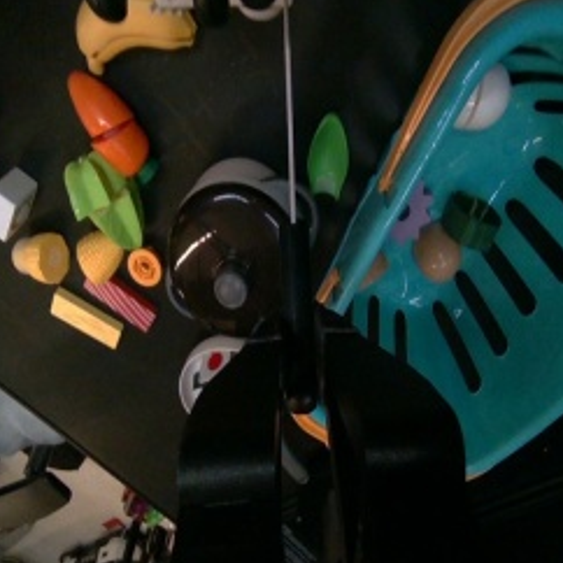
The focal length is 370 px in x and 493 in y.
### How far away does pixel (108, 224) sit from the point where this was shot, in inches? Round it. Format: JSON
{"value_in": 12}

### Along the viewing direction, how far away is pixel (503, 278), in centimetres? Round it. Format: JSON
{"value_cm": 31}

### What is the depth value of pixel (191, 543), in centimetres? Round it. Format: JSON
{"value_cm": 7}

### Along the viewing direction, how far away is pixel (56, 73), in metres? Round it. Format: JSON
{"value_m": 0.30}

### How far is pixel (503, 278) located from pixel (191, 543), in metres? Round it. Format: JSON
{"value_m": 0.32}

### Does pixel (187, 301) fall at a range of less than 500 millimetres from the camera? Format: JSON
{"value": true}

